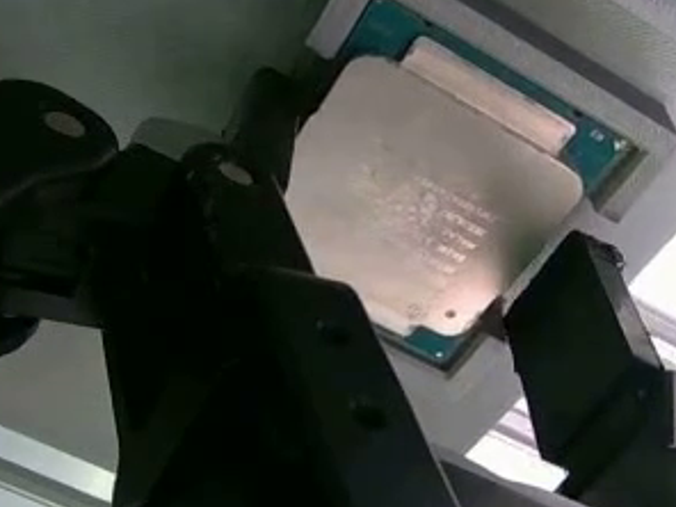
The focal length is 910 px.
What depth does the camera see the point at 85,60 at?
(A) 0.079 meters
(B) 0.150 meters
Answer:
B
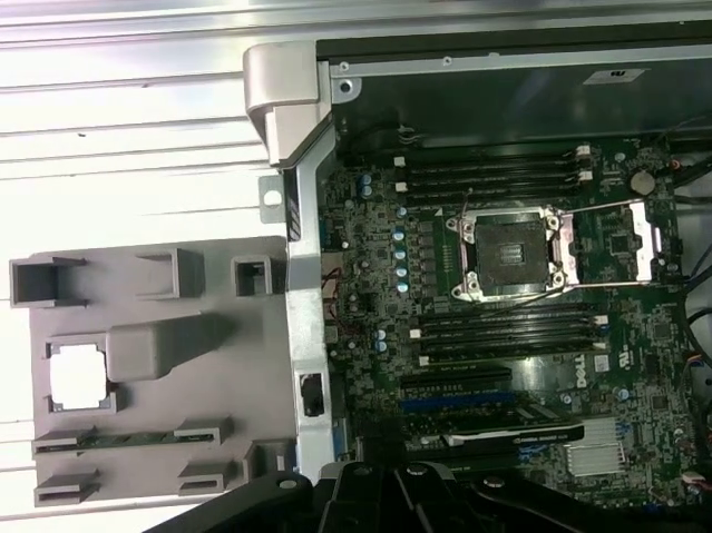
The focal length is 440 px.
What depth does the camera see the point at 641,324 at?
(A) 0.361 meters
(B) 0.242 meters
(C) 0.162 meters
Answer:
A
